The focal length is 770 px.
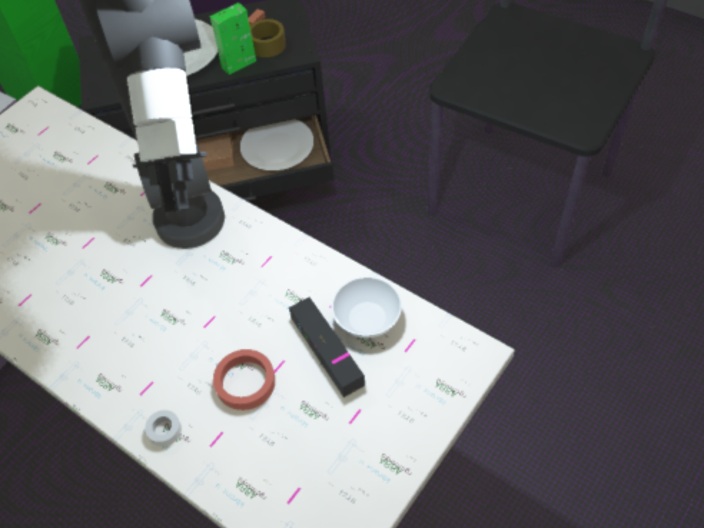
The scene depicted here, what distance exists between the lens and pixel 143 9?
95.6 centimetres

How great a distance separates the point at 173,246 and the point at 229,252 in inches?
4.26

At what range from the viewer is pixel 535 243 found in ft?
7.154

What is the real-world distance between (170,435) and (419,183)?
1326 millimetres

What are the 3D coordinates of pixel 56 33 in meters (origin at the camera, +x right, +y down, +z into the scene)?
(-0.926, -0.722, 2.414)

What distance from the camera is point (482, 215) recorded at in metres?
2.251

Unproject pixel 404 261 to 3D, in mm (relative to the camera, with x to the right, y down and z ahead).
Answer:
(146, -8, 2170)

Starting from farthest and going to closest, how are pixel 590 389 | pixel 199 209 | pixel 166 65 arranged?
pixel 590 389, pixel 199 209, pixel 166 65

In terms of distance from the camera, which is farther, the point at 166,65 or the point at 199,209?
the point at 199,209

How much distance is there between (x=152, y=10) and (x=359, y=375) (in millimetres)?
626

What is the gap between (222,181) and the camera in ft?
7.009

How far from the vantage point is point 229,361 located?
1.285m

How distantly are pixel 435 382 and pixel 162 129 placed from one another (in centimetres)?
59.5

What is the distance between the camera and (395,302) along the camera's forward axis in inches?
52.43

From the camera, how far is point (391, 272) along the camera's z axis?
2149 millimetres

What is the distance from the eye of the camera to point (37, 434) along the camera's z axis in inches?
75.35
